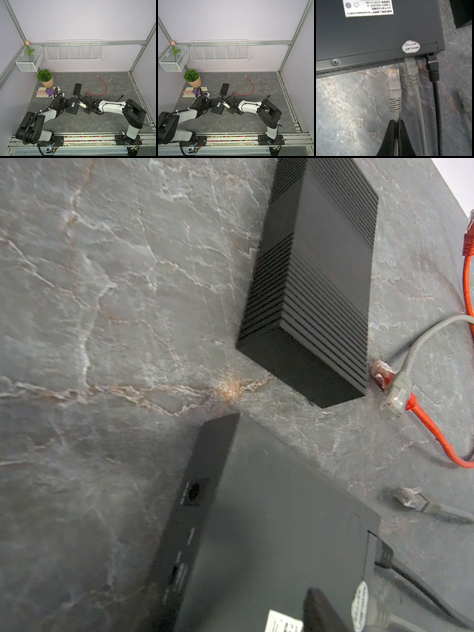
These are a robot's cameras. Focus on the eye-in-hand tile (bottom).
> Distance between end-effector fingertips and the switch at [256, 541]? Answer in meters. Roughly is fine. Answer in JSON.
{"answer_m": 0.03}
